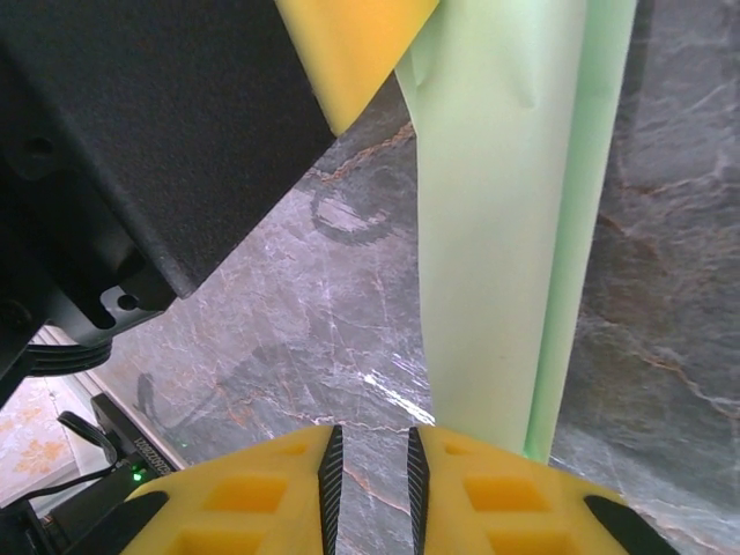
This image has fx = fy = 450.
- Estimate how far from the lens the sheet near x=509, y=232 is.
A. 0.393 meters
B. 0.042 meters
C. 0.089 meters
D. 0.187 meters
- C. 0.089 meters
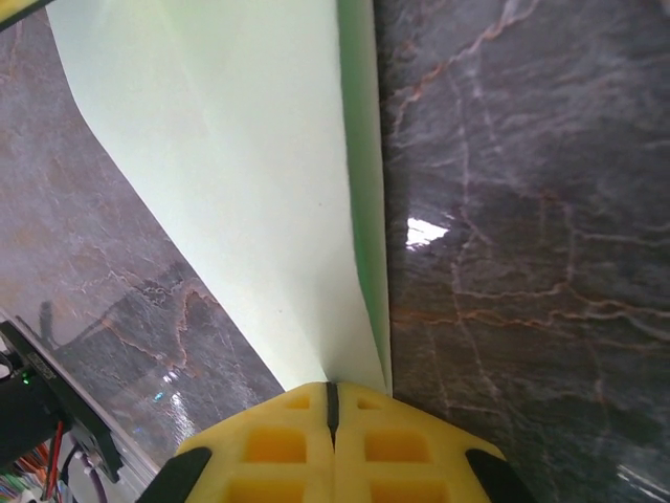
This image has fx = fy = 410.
- Estimate how far from the lens the surface at x=178, y=294 is.
A. 0.757 meters
B. 0.417 meters
C. 0.126 meters
D. 0.229 meters
- C. 0.126 meters
